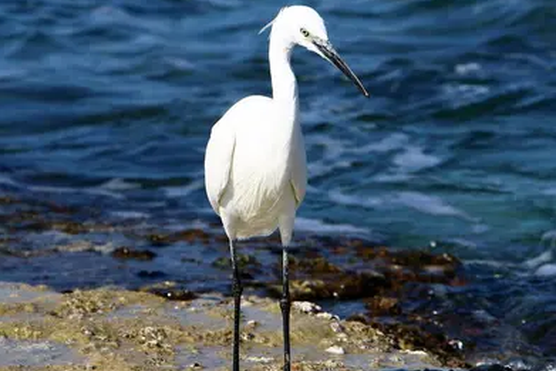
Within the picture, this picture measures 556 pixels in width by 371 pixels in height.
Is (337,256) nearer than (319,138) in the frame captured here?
Yes

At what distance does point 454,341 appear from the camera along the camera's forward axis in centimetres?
1530

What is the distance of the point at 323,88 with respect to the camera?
1088 inches

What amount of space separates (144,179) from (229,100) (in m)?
4.44

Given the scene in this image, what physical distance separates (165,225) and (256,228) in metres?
6.68

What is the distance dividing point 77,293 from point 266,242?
4.13 meters

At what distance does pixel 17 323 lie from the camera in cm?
1360

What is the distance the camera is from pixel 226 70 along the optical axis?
93.5 feet

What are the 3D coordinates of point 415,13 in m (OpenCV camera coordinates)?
(1.74, -2.17, 31.94)

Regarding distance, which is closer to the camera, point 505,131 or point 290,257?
point 290,257

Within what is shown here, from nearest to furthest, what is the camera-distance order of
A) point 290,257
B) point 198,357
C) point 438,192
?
point 198,357 < point 290,257 < point 438,192

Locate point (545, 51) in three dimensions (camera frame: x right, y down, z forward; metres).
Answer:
(3.00, -1.50, 28.55)

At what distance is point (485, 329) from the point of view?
15893 millimetres

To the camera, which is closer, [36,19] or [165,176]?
[165,176]

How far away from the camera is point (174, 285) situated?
1629cm

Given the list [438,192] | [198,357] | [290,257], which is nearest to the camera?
[198,357]

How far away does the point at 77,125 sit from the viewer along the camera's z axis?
25.5m

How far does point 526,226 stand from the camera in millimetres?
20042

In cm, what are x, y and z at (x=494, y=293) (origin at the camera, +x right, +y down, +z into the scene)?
(146, 73, 1718)

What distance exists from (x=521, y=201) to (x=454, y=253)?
2324 millimetres

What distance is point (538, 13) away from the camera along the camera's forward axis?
30328 millimetres

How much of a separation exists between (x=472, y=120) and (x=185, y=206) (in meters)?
5.06

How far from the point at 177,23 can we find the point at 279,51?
20.9m
